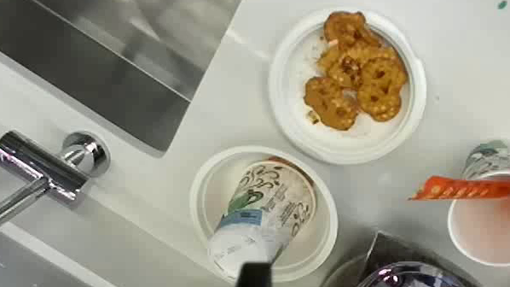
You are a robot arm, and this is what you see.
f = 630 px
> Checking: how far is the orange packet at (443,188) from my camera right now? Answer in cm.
Around 55.9 cm.
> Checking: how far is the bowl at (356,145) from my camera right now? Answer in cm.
Around 63.6 cm.
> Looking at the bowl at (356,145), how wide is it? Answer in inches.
Around 5.9 in.
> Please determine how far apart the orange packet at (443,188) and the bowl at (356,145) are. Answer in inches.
Around 4.6 in.
